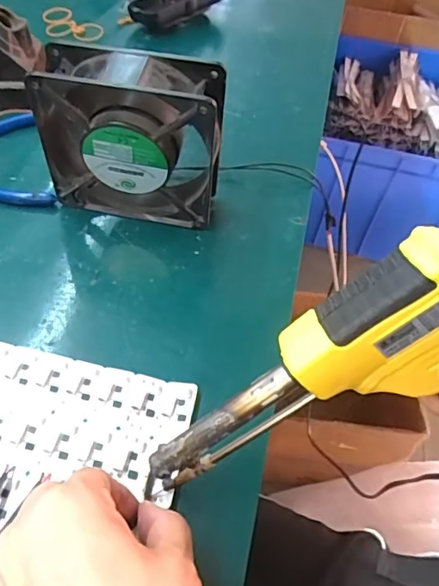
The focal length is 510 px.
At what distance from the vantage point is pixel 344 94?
130.2cm

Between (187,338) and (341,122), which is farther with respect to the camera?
(341,122)

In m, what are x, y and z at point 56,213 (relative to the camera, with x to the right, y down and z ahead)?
(-0.129, -0.063, 0.388)

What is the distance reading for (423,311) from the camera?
19.8cm

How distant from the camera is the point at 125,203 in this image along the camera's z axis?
38.3 centimetres

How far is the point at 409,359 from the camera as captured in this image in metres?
0.214

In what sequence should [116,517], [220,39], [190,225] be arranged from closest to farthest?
1. [116,517]
2. [190,225]
3. [220,39]

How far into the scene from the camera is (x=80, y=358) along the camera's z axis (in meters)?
0.309

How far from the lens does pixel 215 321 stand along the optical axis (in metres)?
0.333

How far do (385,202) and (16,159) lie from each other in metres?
1.020

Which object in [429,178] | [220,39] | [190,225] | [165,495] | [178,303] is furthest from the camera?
[429,178]

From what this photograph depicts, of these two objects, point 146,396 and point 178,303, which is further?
point 178,303

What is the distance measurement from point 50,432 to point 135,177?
0.172 metres

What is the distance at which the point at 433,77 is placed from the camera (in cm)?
149.8

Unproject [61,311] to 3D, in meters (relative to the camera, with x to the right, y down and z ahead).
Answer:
(-0.105, 0.012, 0.330)

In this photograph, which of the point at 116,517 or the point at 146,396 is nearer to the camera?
the point at 116,517

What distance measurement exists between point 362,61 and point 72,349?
5.064 ft

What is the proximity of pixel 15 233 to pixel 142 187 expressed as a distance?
0.348 feet

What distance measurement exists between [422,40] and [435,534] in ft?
4.374

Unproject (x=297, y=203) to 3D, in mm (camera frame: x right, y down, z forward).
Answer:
(61, -72, 410)

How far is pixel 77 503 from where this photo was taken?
17.9cm

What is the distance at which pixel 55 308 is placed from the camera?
33.1cm

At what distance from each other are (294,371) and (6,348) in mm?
189
